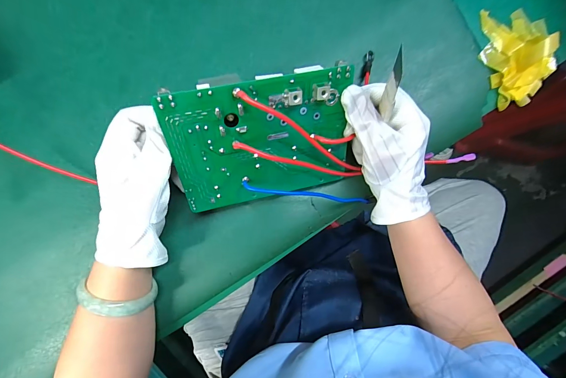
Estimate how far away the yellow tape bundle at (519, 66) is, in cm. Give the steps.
Endpoints: (519, 8), (519, 106)
Actual size: about 10.6 cm
Size in the image = 106 - 8 = 98 px
Focal length: about 290 px
Distance = focal length * actual size / size in the image = 290 * 10.6 / 98 = 31.4 cm
